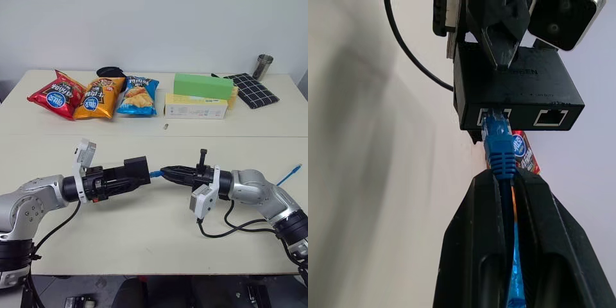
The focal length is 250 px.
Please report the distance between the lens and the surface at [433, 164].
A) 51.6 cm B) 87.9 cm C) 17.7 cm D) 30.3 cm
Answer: D
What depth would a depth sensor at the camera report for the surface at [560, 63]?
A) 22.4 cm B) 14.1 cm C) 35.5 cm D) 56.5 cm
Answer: B
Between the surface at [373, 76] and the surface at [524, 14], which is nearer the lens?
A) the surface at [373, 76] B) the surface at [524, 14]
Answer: B
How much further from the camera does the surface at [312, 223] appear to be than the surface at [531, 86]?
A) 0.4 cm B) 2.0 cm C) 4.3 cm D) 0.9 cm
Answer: B
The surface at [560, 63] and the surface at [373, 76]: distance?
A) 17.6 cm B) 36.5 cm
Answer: A
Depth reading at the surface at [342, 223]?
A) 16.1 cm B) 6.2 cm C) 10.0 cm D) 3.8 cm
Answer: A
